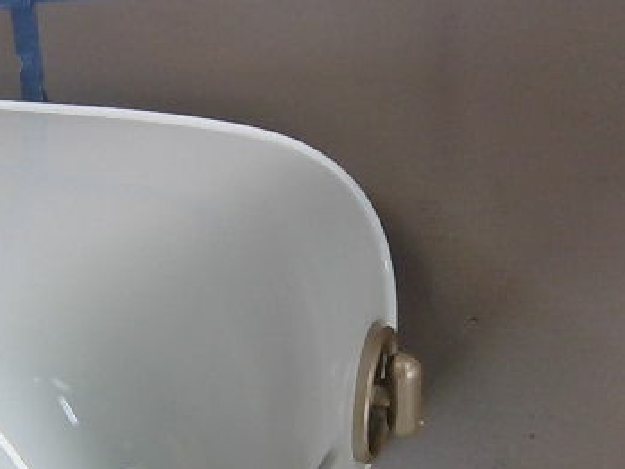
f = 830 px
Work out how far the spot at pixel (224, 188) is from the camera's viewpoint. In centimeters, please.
19.8
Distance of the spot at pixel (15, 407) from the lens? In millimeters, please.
124
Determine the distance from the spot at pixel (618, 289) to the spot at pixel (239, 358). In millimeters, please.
133
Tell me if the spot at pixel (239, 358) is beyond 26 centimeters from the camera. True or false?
false
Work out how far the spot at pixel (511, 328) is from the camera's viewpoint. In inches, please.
10.2
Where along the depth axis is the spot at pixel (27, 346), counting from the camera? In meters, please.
0.128
